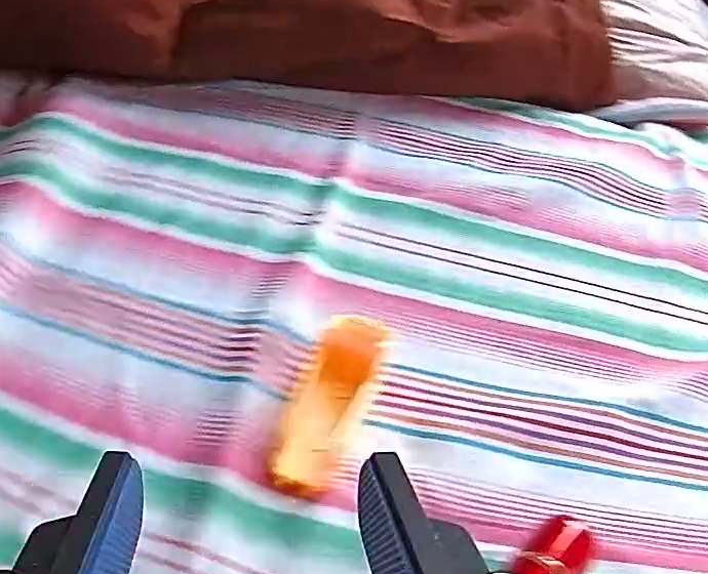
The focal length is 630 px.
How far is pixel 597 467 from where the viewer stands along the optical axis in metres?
0.24

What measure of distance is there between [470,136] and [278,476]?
25.4 cm

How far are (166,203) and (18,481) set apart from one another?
0.544ft

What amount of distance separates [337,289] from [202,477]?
4.31 inches

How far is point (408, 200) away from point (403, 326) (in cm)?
8.6

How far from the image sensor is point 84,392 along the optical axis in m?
0.23

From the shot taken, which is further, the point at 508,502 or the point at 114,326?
the point at 114,326

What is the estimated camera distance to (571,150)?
387 millimetres

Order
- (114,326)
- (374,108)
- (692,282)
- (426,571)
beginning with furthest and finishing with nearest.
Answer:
(374,108) → (692,282) → (114,326) → (426,571)

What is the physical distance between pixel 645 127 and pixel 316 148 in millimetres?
261

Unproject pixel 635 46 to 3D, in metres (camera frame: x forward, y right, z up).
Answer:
(0.498, 0.260, 0.212)

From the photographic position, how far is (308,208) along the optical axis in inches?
12.77

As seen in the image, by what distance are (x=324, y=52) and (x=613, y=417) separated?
0.28 meters

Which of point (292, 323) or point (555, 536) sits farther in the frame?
point (292, 323)

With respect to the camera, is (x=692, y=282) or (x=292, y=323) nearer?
(x=292, y=323)

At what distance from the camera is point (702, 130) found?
444 mm

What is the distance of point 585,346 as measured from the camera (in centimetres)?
28.3

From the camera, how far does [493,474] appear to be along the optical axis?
233 millimetres

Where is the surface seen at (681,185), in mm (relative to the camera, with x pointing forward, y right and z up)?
(380, 223, 68)

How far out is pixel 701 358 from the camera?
0.923 feet

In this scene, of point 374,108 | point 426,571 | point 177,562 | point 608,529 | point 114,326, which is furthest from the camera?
point 374,108

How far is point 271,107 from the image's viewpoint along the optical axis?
15.30 inches

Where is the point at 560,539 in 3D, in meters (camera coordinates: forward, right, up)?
(0.197, 0.074, -0.085)
